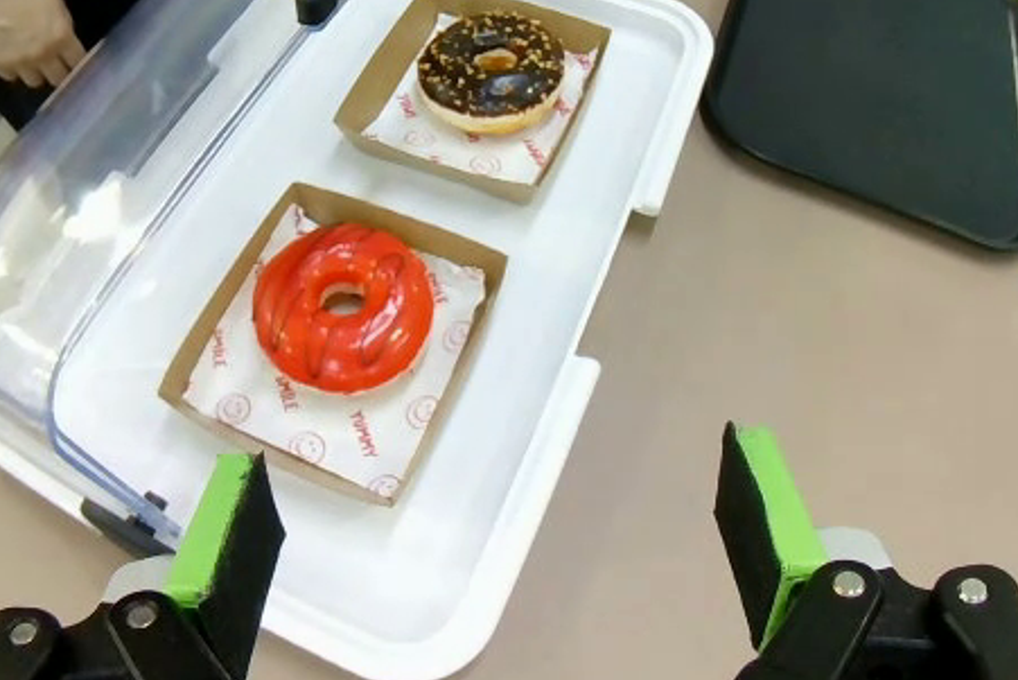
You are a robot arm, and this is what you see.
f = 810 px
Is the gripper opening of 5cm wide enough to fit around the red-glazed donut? No.
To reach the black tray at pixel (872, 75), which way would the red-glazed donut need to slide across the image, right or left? right
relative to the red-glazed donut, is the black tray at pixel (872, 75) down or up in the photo up
